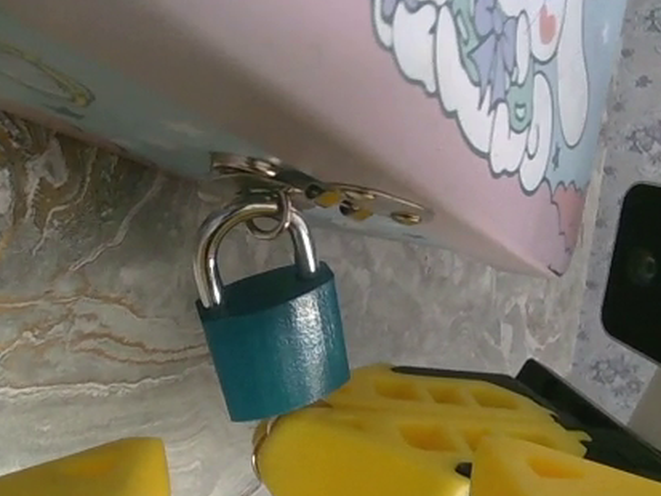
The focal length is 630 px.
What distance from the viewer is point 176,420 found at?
0.516ft

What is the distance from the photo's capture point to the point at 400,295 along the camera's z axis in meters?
0.26

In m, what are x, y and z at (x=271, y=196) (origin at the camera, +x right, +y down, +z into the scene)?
(-0.010, -0.009, 0.110)

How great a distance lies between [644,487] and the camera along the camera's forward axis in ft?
0.25

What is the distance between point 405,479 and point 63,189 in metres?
0.08

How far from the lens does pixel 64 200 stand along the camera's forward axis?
11.9cm

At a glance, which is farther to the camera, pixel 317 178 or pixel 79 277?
pixel 79 277

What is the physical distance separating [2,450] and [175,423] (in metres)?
0.05

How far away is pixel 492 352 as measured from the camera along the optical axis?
0.38m

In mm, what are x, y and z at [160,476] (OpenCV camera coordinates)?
(-25, 33, 91)

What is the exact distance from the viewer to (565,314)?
53.2 centimetres

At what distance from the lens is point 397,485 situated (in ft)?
0.31

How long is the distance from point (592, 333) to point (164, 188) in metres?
0.53

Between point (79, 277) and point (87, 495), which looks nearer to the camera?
point (87, 495)

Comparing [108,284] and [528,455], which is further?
[108,284]

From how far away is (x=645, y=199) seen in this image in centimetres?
14.5

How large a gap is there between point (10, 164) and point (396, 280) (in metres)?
0.17

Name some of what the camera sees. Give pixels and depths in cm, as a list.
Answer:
- hasp [327, 191]: 10.3 cm
